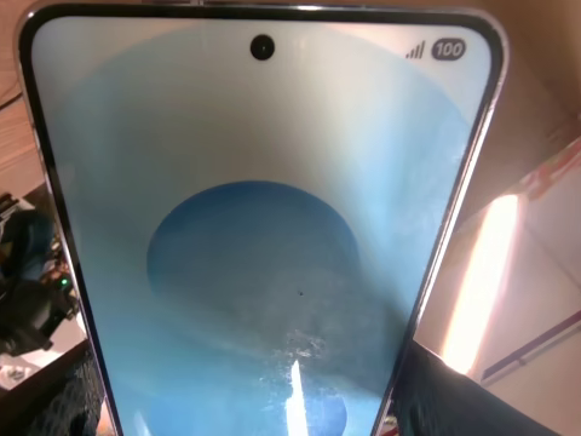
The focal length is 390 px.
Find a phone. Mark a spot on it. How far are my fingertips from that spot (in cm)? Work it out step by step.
Where the fingertips would meet: at (244, 358), depth ~ 9.5 cm
Phone: at (260, 132), depth ~ 6.3 cm
Forward = object depth - fingertip depth = 6.3 - 9.5 = -3.2 cm
Right of the fingertips ~ 0.3 cm
Down from the fingertips ~ -4.8 cm
Straight-line distance = sqrt(forward**2 + right**2 + down**2) = sqrt((-3.2)**2 + 0.3**2 + (-4.8)**2) = 5.8 cm
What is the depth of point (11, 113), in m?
0.369
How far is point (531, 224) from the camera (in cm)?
259.3
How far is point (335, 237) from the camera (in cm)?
7.1
